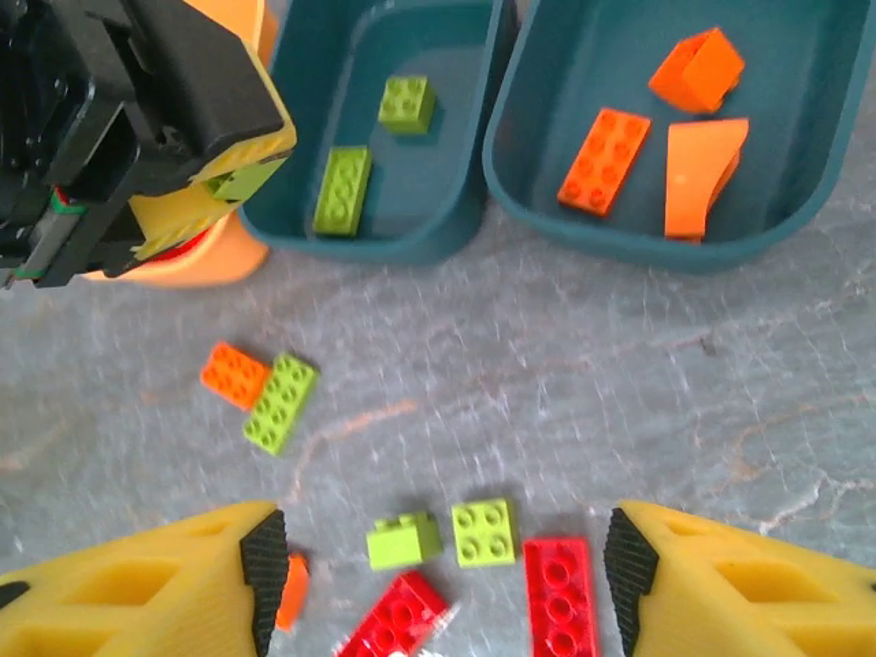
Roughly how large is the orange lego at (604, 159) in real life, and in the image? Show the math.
Real size ≈ 6.5 cm
Edges: (581, 208), (626, 113)
Apparent size = √((626 - 581)² + (208 - 113)²) = 105 px
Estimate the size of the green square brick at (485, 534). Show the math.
Real size ≈ 3.3 cm
Edges: (481, 501), (489, 565)
Apparent size = √((489 - 481)² + (565 - 501)²) = 64 px
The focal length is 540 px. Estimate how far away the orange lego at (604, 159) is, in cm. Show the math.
Distance = focal length × real size / apparent size = 540 × 6.5 / 105 = 33.4 cm
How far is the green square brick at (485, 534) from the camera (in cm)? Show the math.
Distance = focal length × real size / apparent size = 540 × 3.3 / 64 = 27.8 cm
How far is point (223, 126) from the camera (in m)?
0.152
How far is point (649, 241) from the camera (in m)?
0.246
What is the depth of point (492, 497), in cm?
31.0
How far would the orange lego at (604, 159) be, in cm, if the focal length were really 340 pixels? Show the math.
Distance = focal length × real size / apparent size = 340 × 6.5 / 105 = 21.0 cm
